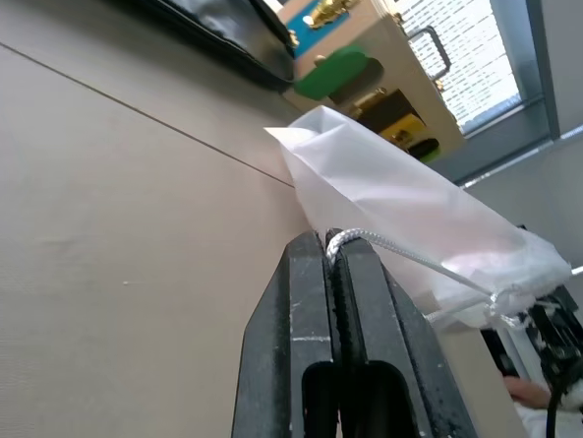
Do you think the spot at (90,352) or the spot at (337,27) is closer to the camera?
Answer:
the spot at (90,352)
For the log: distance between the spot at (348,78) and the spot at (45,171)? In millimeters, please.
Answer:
340 millimeters
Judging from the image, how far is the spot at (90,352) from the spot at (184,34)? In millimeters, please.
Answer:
209 millimeters
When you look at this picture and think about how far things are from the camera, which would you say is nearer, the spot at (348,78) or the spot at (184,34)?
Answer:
the spot at (184,34)
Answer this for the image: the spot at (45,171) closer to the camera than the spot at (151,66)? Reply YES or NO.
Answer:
YES
